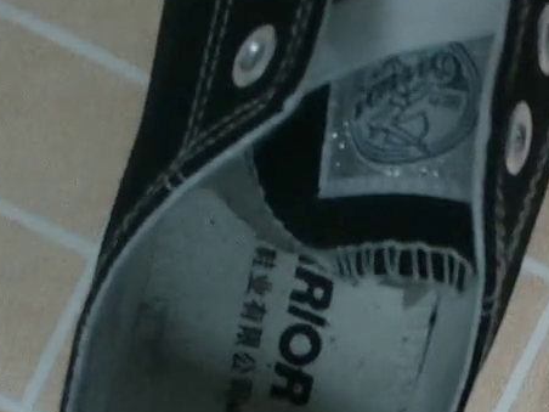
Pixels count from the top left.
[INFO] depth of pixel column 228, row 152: 16 centimeters
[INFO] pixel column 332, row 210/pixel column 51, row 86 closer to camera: Pixel column 332, row 210
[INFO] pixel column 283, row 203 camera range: 19 centimeters
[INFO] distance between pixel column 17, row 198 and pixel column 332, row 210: 11 centimeters
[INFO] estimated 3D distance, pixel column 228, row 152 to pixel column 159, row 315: 7 centimeters
